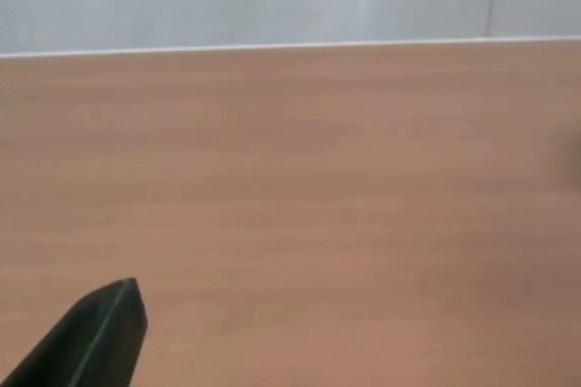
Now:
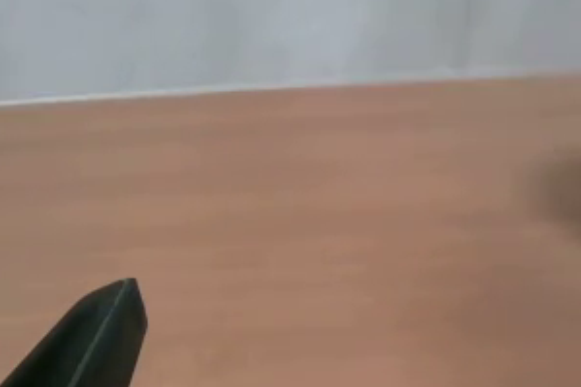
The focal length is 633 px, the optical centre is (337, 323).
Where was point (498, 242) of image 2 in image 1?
[524, 209]
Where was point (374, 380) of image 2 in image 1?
[389, 346]
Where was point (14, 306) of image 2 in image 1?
[19, 258]
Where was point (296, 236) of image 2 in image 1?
[312, 197]
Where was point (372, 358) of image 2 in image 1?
[387, 324]
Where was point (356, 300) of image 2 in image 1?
[373, 264]
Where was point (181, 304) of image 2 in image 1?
[191, 262]
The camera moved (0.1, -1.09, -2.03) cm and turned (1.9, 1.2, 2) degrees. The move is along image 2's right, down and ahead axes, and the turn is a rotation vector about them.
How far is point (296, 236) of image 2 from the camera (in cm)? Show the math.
Match in image 1: (312, 197)
Lens distortion: small
With the camera's turn undone = (312, 197) rotated by (-1.9, -1.2, -2) degrees = (295, 220)
Parallax in y = 220 − 236 = -16 px
Pixels from centre = 220 − 323 = -103 px
Depth = (focal length × move down − pixels from centre × move ahead) / parallax = (633 × (-1.09) − (-103) × (-2.03)) / (-16) = (-689.97 − 209.09) / (-16) = -899.06 / (-16) = 56.2 cm
